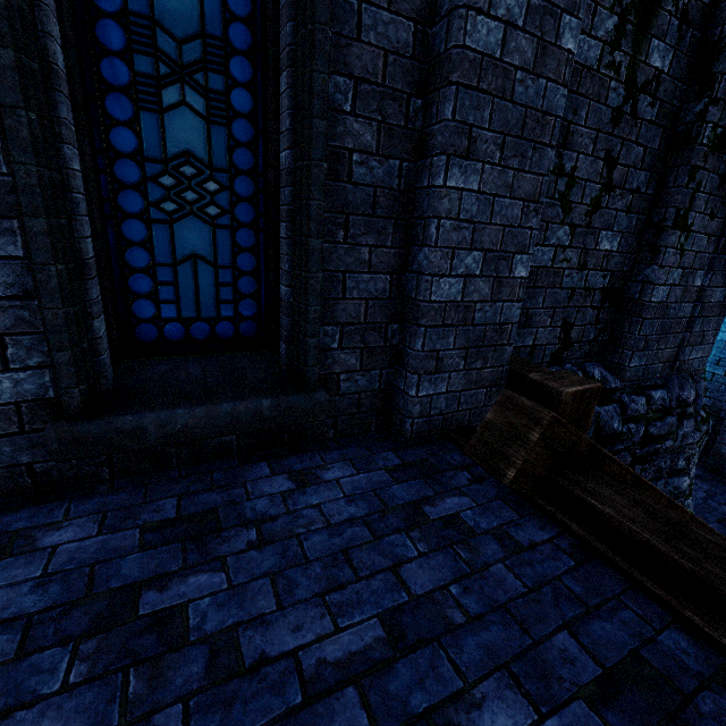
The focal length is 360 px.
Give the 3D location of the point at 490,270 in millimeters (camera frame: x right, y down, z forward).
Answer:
(965, -699, 2746)

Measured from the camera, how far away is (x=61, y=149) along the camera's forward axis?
1677mm

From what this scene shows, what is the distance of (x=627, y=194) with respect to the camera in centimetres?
359

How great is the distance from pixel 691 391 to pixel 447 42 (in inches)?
197

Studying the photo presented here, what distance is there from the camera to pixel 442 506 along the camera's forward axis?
2281mm

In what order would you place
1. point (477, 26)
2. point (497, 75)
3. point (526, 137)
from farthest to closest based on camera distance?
1. point (526, 137)
2. point (497, 75)
3. point (477, 26)

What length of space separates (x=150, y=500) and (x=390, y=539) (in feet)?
4.67

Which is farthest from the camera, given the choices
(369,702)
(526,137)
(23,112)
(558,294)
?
(558,294)

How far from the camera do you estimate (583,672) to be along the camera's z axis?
143cm

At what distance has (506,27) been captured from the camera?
2.19 m

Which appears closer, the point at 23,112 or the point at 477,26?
the point at 23,112

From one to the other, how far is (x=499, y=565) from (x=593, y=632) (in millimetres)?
441

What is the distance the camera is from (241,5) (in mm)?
2180

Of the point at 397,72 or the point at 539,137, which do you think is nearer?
the point at 397,72

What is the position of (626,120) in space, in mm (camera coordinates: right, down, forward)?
(2373, -2179, 3266)

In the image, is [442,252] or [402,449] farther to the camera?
[402,449]

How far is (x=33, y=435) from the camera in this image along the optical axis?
2.03 meters

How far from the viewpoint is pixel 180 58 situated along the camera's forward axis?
7.01 ft

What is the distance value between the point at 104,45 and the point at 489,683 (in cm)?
355

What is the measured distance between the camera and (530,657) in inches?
57.9

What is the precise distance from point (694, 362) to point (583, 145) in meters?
3.52

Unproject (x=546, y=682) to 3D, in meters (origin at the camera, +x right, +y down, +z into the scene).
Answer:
(0.70, 1.22, 1.39)

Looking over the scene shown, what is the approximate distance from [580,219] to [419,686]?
375 cm
